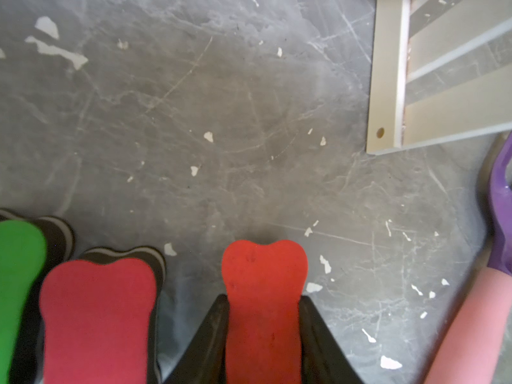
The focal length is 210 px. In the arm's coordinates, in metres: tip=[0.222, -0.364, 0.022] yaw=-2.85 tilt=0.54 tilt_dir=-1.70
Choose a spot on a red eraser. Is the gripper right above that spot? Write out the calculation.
Red eraser: pixel (263, 276)
Where the gripper would land: (259, 307)
Error right in the image: about 0.001 m
Error up in the image: about 0.014 m
Image right, in the arm's axes = (cos(yaw), sin(yaw)) = (cos(-2.85), sin(-2.85)) = (-0.958, -0.287)
Image up, in the arm's axes = (-sin(yaw), cos(yaw)) = (0.287, -0.958)
Move = error right * image right + error up * image up = 0.001 * (-0.958, -0.287) + 0.014 * (0.287, -0.958) = (0.003, -0.014) m
Target = tip + move = (0.222, -0.364) + (0.003, -0.014) = (0.225, -0.378) m
Length of the move = sqrt(0.003^2 + (-0.014)^2) = 0.014 m
Lined up (within 0.02 m)? 0.014 < 0.02, so yes
